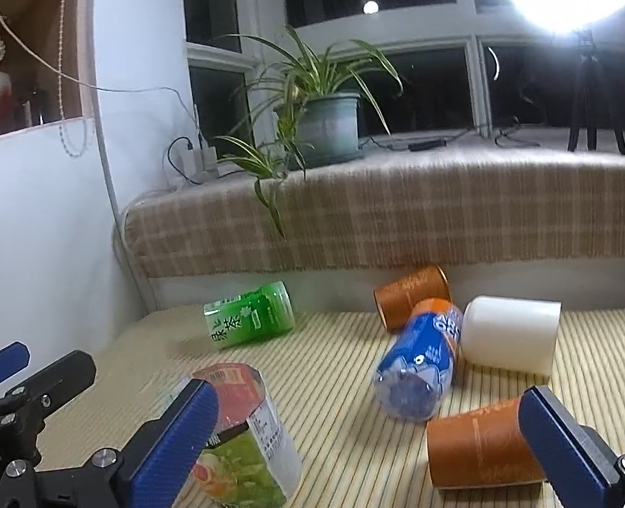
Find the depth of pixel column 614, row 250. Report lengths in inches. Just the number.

14

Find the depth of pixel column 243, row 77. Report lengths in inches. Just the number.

47

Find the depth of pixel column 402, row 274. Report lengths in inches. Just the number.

19

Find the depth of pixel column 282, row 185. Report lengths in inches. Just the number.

20

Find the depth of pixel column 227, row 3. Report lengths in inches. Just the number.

43

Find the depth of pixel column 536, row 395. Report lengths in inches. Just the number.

3

